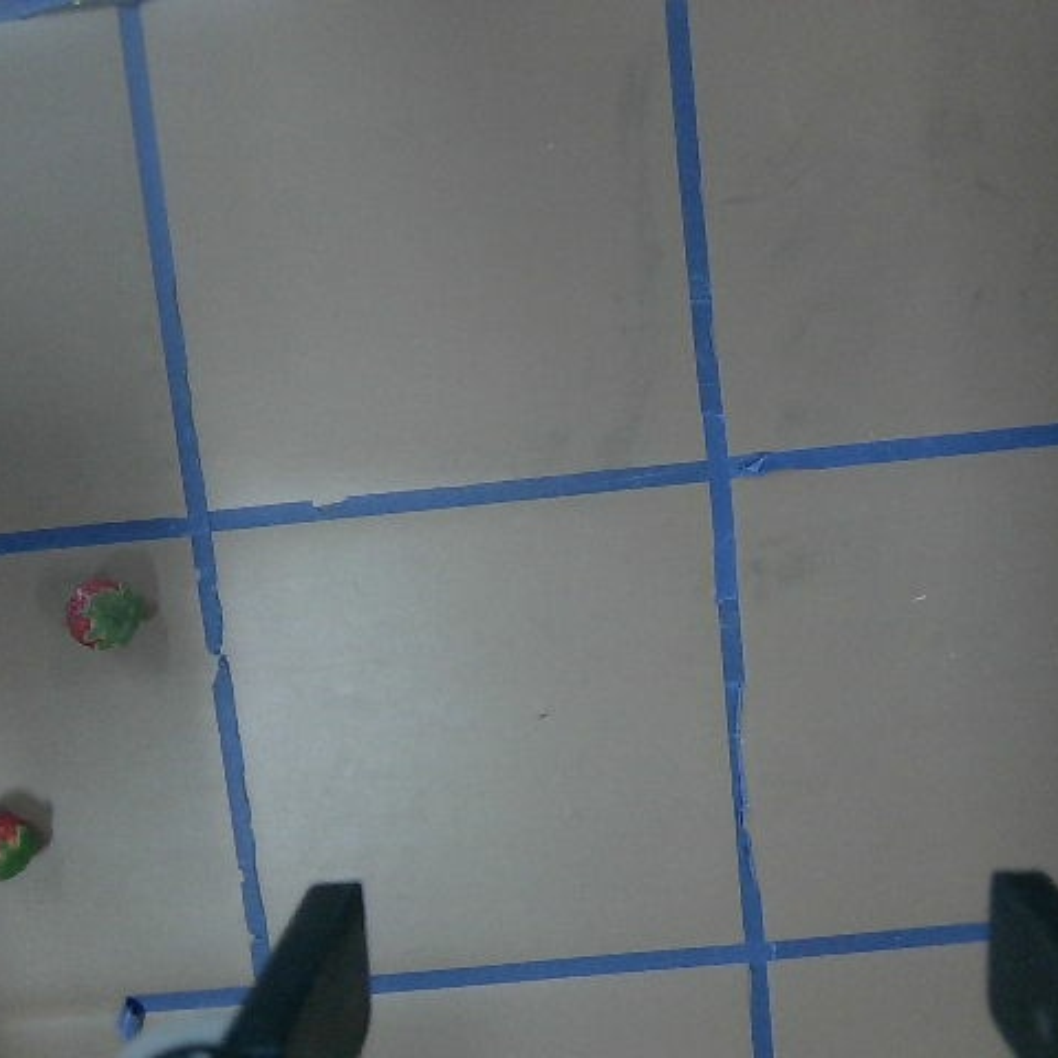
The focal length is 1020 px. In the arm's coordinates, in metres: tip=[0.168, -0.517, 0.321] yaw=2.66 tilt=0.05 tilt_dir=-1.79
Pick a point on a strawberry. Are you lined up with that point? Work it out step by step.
Strawberry: pixel (102, 611)
Where the gripper would land: (635, 614)
Offset right in the image ≈ -0.240 m
Offset up in the image ≈ 0.010 m
Image right, in the arm's axes = (cos(yaw), sin(yaw)) = (cos(2.66), sin(2.66)) = (-0.886, 0.463)
Image up, in the arm's axes = (-sin(yaw), cos(yaw)) = (-0.463, -0.886)
Move = offset right × image right + offset up × image up = -0.240 × (-0.886, 0.463) + 0.010 × (-0.463, -0.886) = (0.208, -0.120) m
New position = tip + move = (0.168, -0.517) + (0.208, -0.120) = (0.376, -0.637) m
Length of the move = √(0.208² + (-0.120)²) = 0.240 m
Lined up (within 0.02 m)? 0.240 ≥ 0.02, so no
